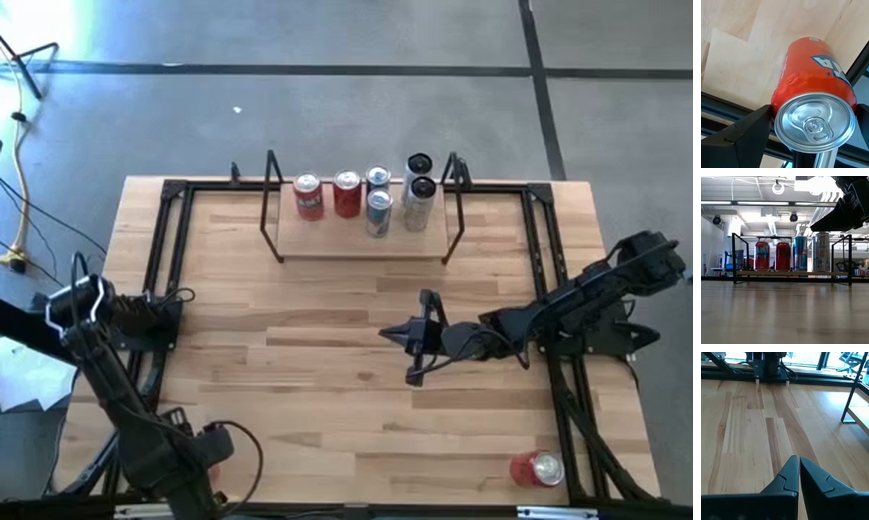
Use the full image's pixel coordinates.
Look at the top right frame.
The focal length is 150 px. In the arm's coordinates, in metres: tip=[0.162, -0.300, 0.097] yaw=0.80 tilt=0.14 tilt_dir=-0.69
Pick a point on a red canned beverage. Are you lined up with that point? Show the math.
Red canned beverage: pixel (812, 88)
Spot straight below the gripper: (815, 111)
Offset right in the picture ≈ -0.003 m
Offset up in the picture ≈ 0.023 m
Picture right, in the arm's axes = (cos(yaw), sin(yaw)) = (cos(0.80), sin(0.80)) = (0.697, 0.717)
Picture up, in the arm's axes = (-sin(yaw), cos(yaw)) = (-0.717, 0.697)
Move = offset right × picture right + offset up × picture up = -0.003 × (0.697, 0.717) + 0.023 × (-0.717, 0.697) = (-0.019, 0.014) m
New position = tip + move = (0.162, -0.300) + (-0.019, 0.014) = (0.143, -0.286) m
Distance to move = √((-0.019)² + 0.014²) = 0.024 m
Lined up (within 0.02 m)? 0.024 ≥ 0.02, so no
